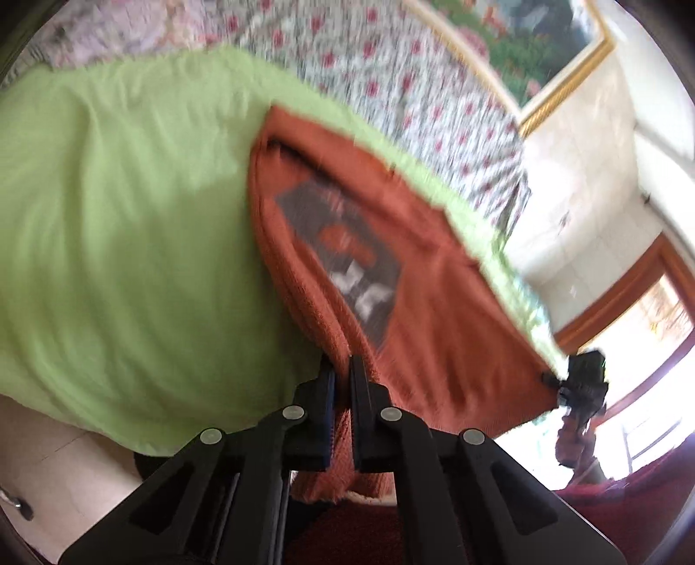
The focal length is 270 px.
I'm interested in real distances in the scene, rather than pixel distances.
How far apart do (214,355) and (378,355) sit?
0.420 ft

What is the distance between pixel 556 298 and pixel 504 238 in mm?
1283

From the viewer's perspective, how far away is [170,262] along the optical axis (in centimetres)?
13.6

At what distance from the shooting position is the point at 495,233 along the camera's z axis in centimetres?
97.5

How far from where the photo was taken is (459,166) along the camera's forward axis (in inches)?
31.35

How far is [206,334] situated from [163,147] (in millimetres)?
184

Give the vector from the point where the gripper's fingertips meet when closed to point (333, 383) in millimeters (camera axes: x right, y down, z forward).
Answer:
(-3, 2, -25)

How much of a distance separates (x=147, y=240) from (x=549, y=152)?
158.5 centimetres

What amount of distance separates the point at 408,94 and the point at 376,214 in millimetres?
509

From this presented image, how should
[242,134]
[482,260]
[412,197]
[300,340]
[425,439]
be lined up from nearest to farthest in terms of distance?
[425,439] → [300,340] → [242,134] → [412,197] → [482,260]

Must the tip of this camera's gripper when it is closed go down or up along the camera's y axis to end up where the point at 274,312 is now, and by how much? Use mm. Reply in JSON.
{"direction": "up", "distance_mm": 22}

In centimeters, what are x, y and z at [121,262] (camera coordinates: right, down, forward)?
(-12.6, -1.7, 11.4)

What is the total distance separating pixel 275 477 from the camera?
0.174ft

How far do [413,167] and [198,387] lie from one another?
30.66 inches

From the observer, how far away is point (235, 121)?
298 millimetres

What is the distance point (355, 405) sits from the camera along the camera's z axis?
0.289ft

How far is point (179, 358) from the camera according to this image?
0.388 feet

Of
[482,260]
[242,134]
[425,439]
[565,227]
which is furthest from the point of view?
[565,227]

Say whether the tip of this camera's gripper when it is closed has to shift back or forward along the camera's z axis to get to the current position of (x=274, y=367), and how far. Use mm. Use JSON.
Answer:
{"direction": "forward", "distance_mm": 22}

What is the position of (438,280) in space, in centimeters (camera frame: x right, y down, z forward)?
(14.2, -1.7, 37.7)

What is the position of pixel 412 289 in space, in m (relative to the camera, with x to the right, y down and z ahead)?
(0.082, -0.003, 0.309)

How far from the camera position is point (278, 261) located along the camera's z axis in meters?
0.155

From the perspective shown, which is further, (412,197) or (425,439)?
(412,197)

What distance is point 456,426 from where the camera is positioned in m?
0.239

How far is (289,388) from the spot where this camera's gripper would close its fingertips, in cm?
4.5

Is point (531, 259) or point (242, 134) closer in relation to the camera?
point (242, 134)

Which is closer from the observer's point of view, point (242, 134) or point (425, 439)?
point (425, 439)
